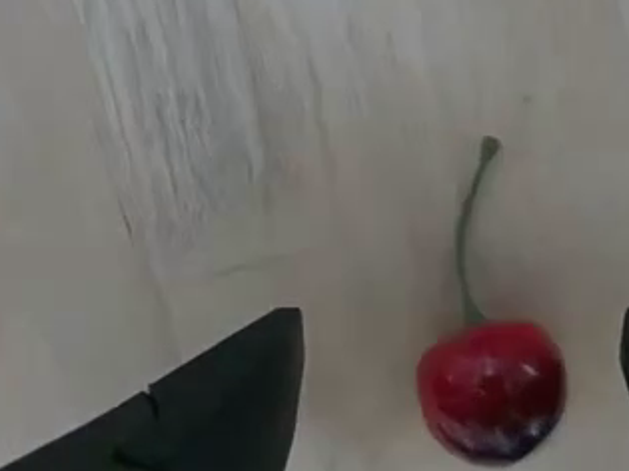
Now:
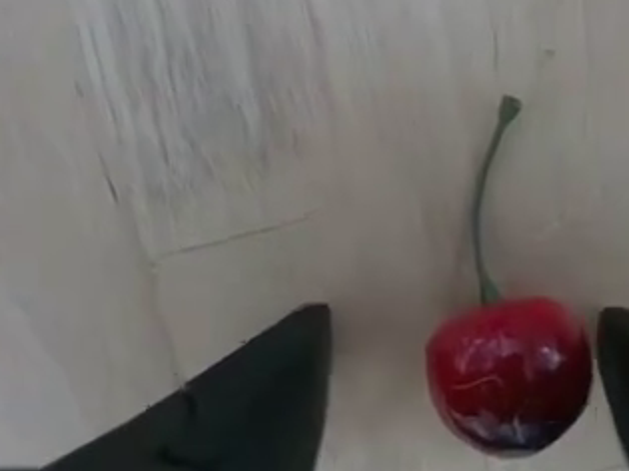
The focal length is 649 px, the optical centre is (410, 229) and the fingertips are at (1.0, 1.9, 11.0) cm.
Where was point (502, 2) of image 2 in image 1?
[481, 55]
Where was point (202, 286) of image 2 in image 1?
[208, 308]
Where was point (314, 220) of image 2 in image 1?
[312, 248]
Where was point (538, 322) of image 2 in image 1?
[518, 342]
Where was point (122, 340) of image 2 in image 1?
[132, 358]
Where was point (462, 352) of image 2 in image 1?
[451, 370]
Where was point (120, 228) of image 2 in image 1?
[133, 258]
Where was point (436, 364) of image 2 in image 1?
[427, 381]
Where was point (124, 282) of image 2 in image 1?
[136, 305]
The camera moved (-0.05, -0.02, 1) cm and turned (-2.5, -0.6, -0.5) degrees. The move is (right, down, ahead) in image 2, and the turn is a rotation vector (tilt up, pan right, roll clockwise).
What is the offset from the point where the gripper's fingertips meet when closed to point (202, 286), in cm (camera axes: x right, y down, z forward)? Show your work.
Same point in image 1: (208, 308)
Lens distortion: small
Corrected for the turn = (208, 308) rotated by (2.5, 0.6, 0.5) degrees = (216, 277)
Shift in x = 216 - 202 = 14 px
Pixels from centre = 216 - 410 = -194 px
Depth = (focal length * move right - pixels from centre * move ahead) / shift = (649 * (-0.05) - (-194) * 1) / 14 = (-32.45 - (-194)) / 14 = 161.55 / 14 = 11.5 cm
Right of the camera = (x - centre x) * depth / focal length = (202 - 410) * 11.5 / 649 = -3.7 cm
Down from the camera = (y - centre y) * depth / focal length = (286 - 229) * 11.5 / 649 = 1.0 cm
Offset = (right, down, depth) - fingertips = (-3.7, 1.0, 11.5) - (1.0, 1.9, 11.0) = (-4.7, -0.9, 0.5) cm
Between the fingers? maybe
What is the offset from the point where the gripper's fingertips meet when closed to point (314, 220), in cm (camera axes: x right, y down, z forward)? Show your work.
Same point in image 1: (312, 248)
Lens distortion: small
Corrected for the turn = (312, 248) rotated by (2.5, 0.6, 0.5) degrees = (319, 219)
Shift in x = 319 - 314 = 5 px, too small to triangulate
Estimated depth: about 10.7 cm
Right of the camera = (x - centre x) * depth / focal length = (314 - 410) * 10.7 / 649 = -1.6 cm
Down from the camera = (y - centre y) * depth / focal length = (220 - 229) * 10.7 / 649 = -0.1 cm
Offset = (right, down, depth) - fingertips = (-1.6, -0.1, 10.7) - (1.0, 1.9, 11.0) = (-2.6, -2.0, -0.3) cm
Between the fingers? no
